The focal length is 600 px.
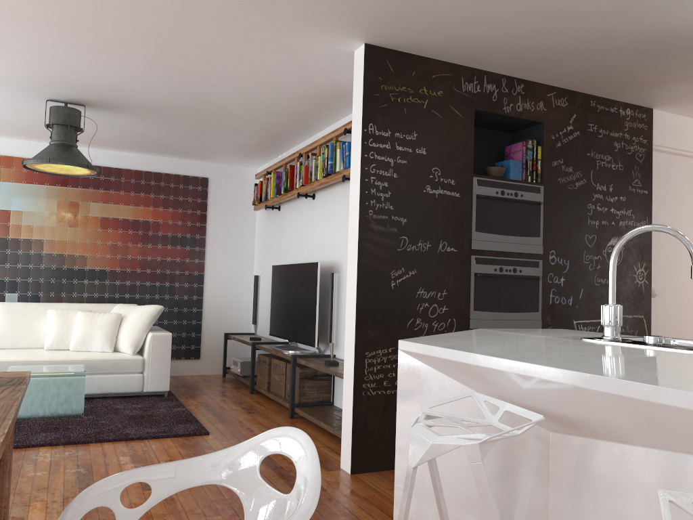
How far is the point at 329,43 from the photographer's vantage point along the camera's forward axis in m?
3.57

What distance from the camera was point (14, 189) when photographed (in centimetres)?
626

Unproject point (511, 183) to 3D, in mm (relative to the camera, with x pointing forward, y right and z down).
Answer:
(3962, 1092, -507)

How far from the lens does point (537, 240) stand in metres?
4.04

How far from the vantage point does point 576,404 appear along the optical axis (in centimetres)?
148

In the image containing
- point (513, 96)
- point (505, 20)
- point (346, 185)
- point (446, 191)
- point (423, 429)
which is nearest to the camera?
point (423, 429)

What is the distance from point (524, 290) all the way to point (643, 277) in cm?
115

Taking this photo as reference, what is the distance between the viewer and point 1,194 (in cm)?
621

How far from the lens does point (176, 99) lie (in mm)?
4735

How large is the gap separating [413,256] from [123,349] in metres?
3.14

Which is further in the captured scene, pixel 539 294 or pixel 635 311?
pixel 635 311

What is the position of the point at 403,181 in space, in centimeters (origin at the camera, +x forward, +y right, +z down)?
(362, 34, -48)

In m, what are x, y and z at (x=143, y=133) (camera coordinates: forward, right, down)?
(5.84, -1.98, -1.23)

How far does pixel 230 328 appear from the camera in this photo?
718cm

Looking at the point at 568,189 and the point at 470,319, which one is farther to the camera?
the point at 568,189

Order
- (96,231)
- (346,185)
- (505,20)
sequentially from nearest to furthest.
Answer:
(505,20)
(346,185)
(96,231)

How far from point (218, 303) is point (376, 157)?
4122 millimetres

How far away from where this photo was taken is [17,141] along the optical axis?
629 cm

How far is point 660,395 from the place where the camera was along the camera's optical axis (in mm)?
1232

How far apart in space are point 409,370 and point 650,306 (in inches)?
123

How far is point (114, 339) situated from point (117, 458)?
2.07m

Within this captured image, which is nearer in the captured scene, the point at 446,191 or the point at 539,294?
the point at 446,191

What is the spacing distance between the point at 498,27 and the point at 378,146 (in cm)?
92
